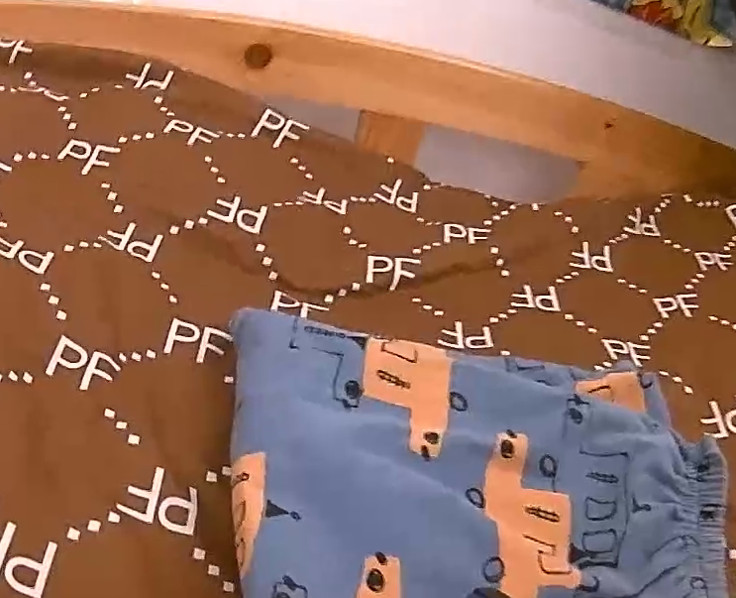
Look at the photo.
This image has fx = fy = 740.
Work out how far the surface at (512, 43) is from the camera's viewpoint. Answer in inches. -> 23.5 inches.
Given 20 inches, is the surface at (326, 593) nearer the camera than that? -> Yes.
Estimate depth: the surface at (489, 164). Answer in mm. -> 575 millimeters.
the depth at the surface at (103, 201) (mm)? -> 396 millimeters.
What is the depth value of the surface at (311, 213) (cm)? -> 46.3 centimeters.
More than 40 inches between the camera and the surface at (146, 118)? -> No.
